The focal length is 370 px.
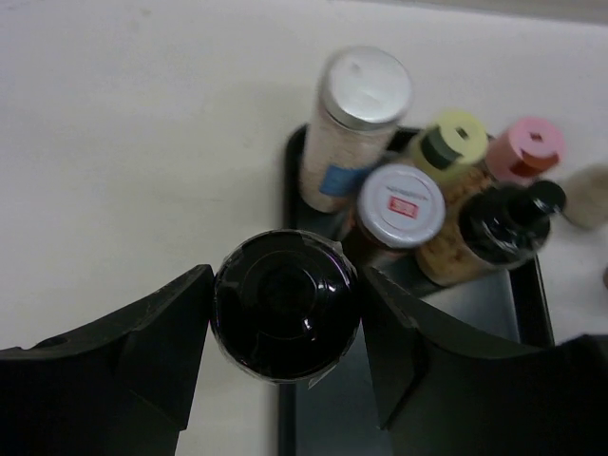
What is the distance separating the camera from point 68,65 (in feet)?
1.251

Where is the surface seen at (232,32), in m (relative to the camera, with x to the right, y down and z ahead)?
(-0.073, -0.227, 0.417)

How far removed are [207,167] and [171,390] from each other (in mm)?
286

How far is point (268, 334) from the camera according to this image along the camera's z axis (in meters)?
0.127

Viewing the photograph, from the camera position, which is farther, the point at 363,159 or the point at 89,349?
the point at 363,159

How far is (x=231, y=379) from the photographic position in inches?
12.09

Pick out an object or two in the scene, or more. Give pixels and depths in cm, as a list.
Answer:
- black-capped bottle [285, 309]: 12.7 cm
- pink-capped bottle [527, 147]: 27.9 cm
- silver-capped shaker [356, 123]: 22.6 cm
- white-lidded jar [399, 204]: 26.5 cm
- dark-nozzled bottle [499, 228]: 25.2 cm
- yellow-capped bottle [454, 142]: 27.2 cm

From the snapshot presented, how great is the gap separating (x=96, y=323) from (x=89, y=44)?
415 mm

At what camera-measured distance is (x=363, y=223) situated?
10.58 inches

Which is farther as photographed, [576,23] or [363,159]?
[576,23]

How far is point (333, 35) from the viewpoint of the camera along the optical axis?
1.414 feet

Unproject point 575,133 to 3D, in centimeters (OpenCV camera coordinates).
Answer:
(32.4, -11.6, 42.6)

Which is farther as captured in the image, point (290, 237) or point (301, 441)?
point (301, 441)

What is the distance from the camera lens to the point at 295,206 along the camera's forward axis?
35.3cm

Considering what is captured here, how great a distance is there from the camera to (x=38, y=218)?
33.0 cm

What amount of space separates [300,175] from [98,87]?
0.231m

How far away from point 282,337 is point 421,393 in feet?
0.195

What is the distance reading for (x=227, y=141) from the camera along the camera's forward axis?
0.374 metres
